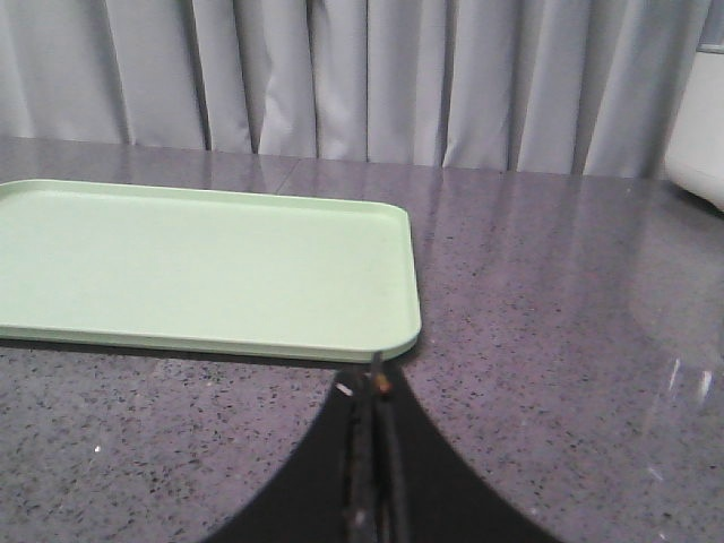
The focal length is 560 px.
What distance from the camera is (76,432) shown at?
0.242 meters

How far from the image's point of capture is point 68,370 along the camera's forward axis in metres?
0.281

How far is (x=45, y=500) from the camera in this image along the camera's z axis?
0.209 meters

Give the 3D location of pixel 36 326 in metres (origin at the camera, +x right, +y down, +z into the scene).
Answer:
(-0.168, 0.035, 0.293)

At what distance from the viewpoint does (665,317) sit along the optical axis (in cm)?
37.1

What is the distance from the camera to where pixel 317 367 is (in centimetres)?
29.5

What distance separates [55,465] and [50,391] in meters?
0.051

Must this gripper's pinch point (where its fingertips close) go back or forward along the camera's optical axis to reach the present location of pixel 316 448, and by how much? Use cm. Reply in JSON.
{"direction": "back", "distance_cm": 3.4}

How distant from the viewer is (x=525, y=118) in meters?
0.715

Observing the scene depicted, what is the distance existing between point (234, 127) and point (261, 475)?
60.7cm

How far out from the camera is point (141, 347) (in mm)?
298

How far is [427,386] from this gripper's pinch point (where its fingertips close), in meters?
0.176

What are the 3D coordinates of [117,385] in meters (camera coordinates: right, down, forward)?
(-0.117, 0.062, 0.273)

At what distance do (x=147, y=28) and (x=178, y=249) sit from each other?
42.7cm

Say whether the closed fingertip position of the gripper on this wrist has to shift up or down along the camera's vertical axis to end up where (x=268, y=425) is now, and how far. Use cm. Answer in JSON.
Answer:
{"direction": "down", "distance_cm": 4.4}

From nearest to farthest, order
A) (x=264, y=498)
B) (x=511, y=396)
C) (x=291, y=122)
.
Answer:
(x=264, y=498) < (x=511, y=396) < (x=291, y=122)

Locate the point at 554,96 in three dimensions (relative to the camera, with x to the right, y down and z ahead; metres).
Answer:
(0.243, -0.200, 0.695)

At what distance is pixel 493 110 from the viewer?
710 millimetres

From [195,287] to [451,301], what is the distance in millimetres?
170

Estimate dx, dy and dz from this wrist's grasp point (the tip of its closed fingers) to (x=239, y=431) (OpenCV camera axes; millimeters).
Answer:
(-56, 45, 131)

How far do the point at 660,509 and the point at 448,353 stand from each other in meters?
0.124

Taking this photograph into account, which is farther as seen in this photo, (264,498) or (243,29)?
(243,29)

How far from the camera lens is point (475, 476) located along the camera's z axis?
74 mm

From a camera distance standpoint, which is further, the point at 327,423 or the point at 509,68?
the point at 509,68

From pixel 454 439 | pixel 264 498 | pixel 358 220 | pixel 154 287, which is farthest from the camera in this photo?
pixel 358 220

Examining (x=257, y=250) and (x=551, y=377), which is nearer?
(x=551, y=377)

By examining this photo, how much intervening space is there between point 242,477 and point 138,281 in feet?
0.609
